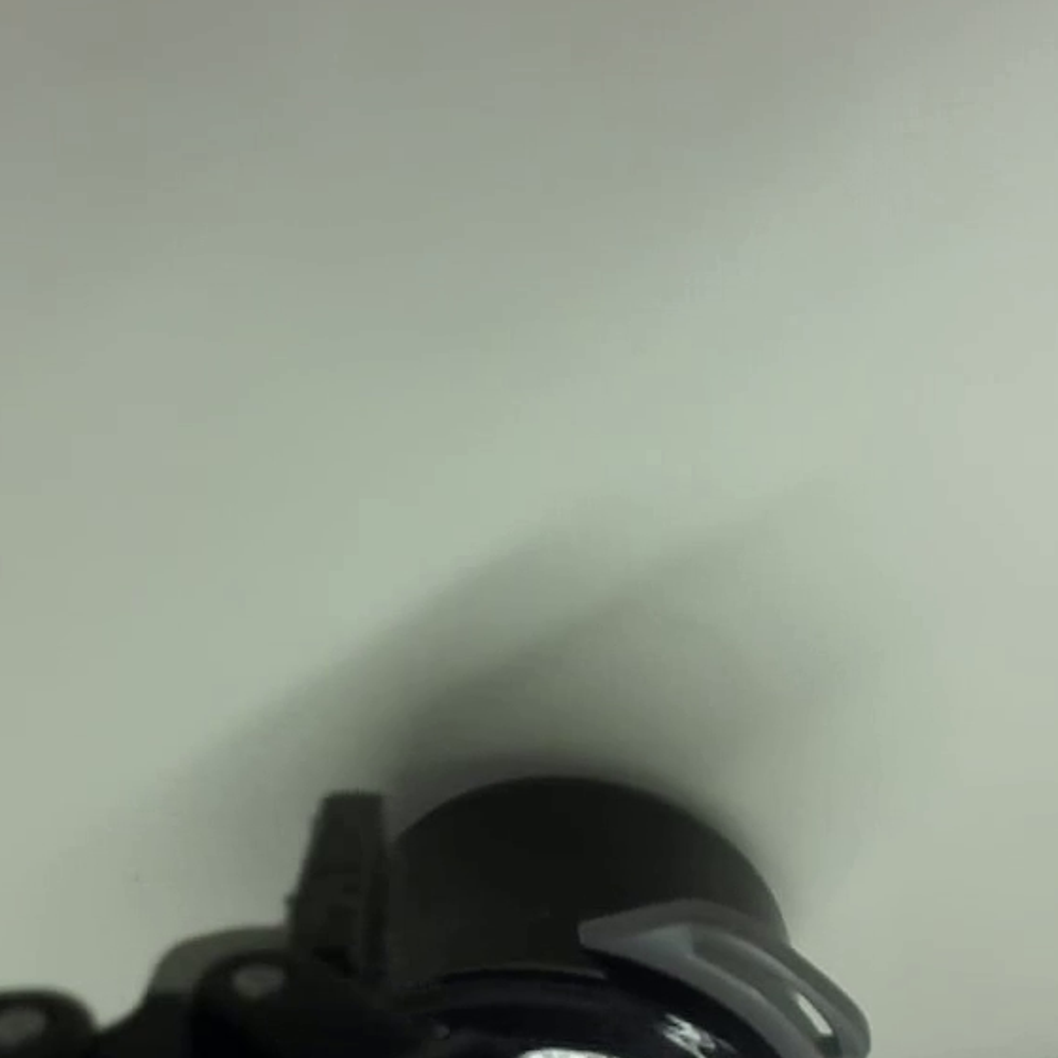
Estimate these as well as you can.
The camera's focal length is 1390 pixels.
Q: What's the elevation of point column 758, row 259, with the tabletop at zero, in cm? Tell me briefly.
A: Its height is 0.0 cm.
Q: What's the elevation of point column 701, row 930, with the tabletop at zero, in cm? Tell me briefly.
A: It's 7.3 cm up.
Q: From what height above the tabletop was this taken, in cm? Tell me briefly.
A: The camera is at 28.1 cm.
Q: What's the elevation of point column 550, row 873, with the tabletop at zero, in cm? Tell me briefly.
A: Its height is 4.7 cm.
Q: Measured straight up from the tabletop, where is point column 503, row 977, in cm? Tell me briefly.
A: It's 8.9 cm up.
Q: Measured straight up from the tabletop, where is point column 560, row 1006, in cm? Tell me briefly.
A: Its height is 9.2 cm.
